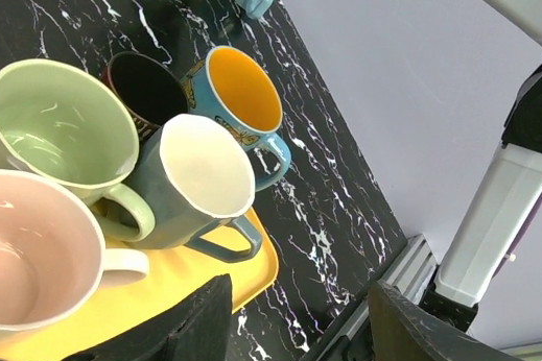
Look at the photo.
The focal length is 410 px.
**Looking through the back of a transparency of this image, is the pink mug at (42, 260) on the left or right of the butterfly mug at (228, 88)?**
right

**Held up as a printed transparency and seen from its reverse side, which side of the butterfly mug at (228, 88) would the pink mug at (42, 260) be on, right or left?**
right

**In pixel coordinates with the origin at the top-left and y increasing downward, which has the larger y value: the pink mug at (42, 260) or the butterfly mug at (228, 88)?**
the pink mug

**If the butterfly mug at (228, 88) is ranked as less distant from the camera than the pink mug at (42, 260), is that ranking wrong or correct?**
wrong

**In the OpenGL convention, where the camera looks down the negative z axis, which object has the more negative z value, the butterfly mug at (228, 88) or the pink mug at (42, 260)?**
the butterfly mug

